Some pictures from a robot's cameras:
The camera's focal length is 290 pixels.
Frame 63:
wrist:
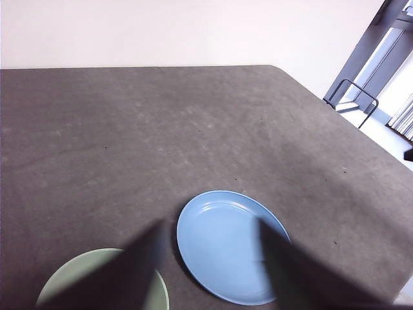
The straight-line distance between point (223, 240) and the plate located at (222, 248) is 1.3 cm.
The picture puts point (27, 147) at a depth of 50.0 cm.
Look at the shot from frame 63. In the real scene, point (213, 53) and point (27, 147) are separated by 64.5 cm, point to point.
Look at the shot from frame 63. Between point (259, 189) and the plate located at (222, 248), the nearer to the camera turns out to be the plate located at (222, 248).
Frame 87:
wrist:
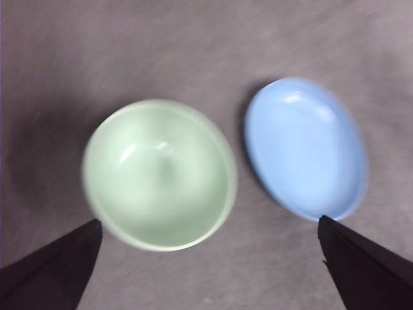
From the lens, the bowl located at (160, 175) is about 31.9 cm away.
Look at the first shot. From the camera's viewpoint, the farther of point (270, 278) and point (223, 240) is point (223, 240).
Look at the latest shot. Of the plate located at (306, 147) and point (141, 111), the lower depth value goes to point (141, 111).
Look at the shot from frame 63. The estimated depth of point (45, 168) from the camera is 48.1 cm.
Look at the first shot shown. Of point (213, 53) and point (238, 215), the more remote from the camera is point (213, 53).
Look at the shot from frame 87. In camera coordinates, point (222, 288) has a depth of 31.1 cm.
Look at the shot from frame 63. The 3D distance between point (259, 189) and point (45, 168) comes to 39.8 cm.
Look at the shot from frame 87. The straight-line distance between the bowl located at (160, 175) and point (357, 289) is 24.8 cm.
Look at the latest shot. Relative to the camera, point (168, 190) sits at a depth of 31.3 cm.
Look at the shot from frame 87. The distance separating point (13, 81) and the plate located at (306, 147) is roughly 35.6 cm.
